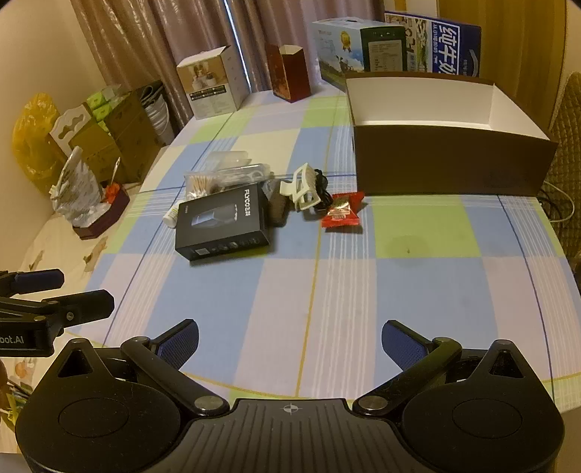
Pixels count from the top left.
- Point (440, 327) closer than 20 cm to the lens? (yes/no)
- no
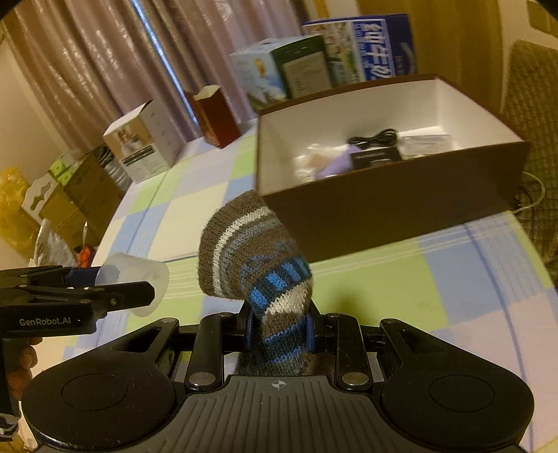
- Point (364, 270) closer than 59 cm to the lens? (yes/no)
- yes
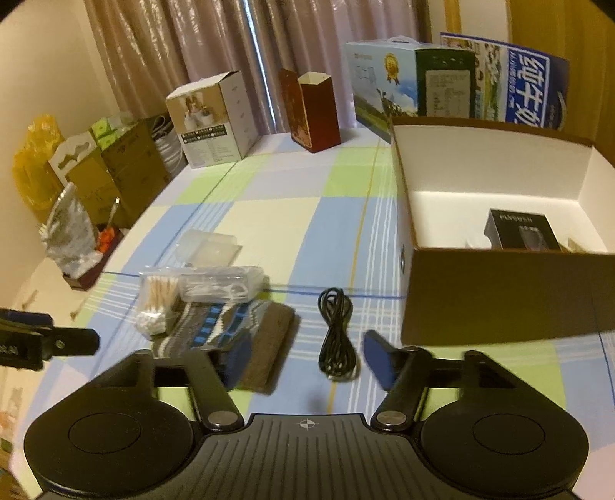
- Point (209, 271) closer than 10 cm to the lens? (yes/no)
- no
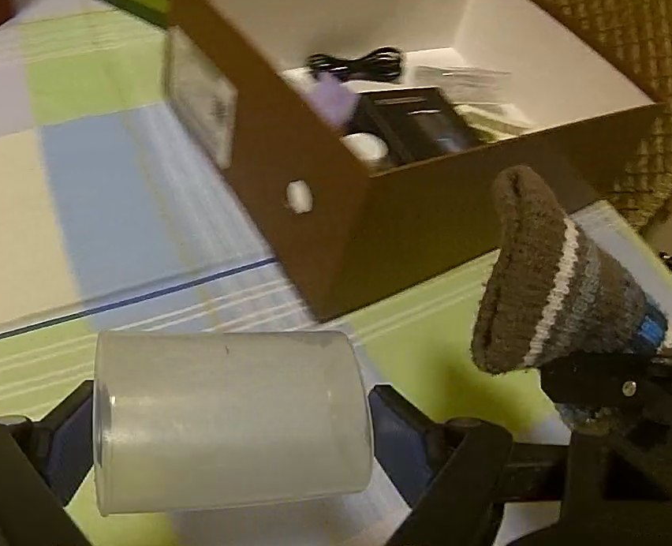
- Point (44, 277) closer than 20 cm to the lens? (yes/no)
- no
